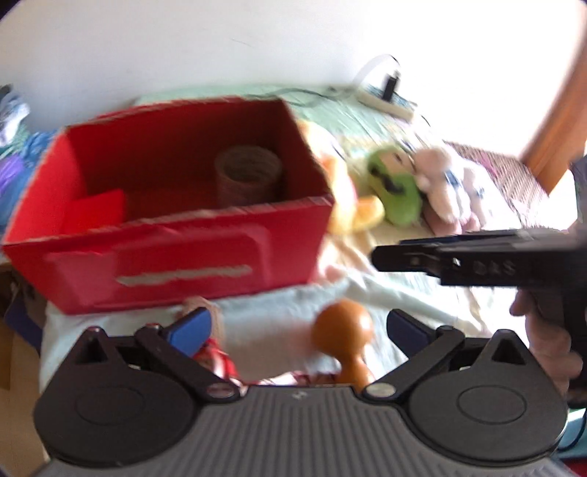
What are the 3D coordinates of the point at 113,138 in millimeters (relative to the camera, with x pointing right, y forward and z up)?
(-233, 260, 130)

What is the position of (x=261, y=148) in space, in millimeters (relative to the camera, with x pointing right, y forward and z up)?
(-54, 343, 126)

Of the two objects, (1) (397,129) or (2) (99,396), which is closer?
(2) (99,396)

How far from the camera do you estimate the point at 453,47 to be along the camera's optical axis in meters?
0.588

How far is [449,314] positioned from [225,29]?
0.713 metres

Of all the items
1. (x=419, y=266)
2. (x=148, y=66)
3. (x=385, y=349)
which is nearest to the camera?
(x=419, y=266)

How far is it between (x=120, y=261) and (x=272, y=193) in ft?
0.637

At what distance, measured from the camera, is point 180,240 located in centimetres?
17.9

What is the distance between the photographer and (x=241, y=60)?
1.818ft

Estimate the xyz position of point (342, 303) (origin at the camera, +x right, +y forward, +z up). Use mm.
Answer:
(35, 235, -53)

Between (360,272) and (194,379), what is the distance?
0.271m

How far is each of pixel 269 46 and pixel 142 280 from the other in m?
0.618

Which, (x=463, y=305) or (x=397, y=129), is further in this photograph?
(x=397, y=129)

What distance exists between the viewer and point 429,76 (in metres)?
0.675

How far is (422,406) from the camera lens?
0.169ft

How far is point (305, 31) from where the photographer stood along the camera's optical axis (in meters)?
0.524

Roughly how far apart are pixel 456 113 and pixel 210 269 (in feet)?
3.269

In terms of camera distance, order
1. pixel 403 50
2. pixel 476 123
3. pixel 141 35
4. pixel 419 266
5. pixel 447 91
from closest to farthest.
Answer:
1. pixel 419 266
2. pixel 141 35
3. pixel 403 50
4. pixel 447 91
5. pixel 476 123

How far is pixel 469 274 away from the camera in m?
0.114

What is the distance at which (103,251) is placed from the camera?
0.159 meters

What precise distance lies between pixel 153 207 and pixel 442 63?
877mm

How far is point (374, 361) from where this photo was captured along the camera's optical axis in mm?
252
